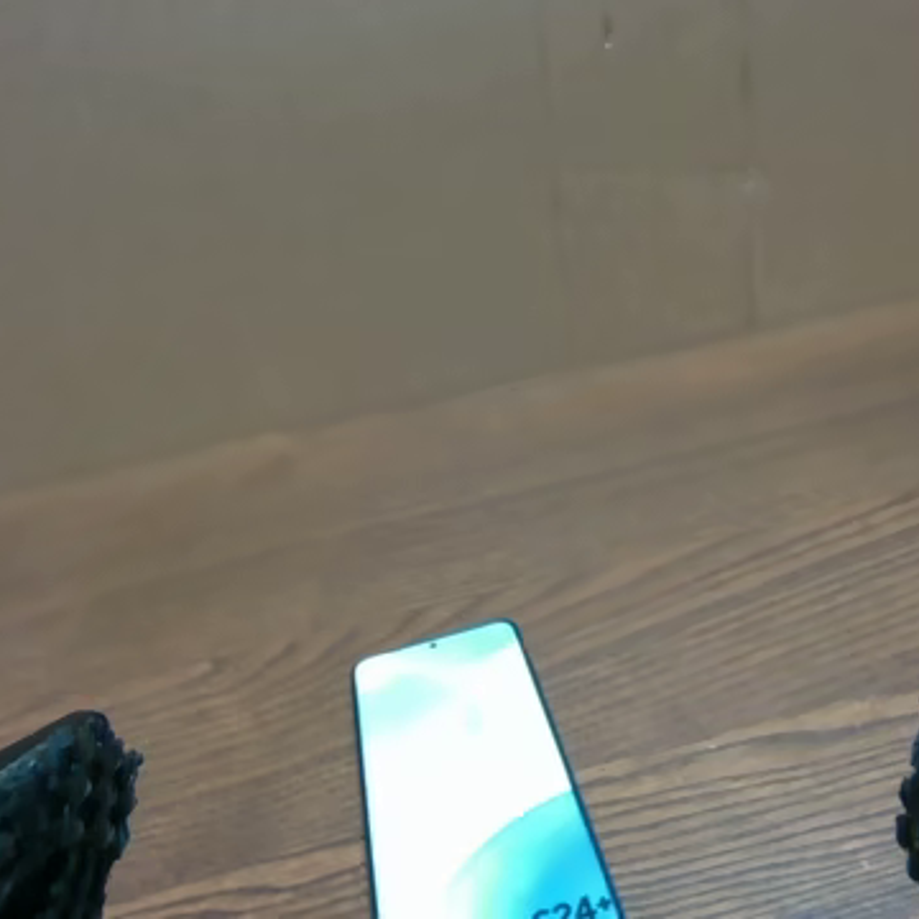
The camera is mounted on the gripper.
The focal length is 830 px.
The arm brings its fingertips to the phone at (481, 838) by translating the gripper 1 cm left, 16 cm down and 12 cm forward.
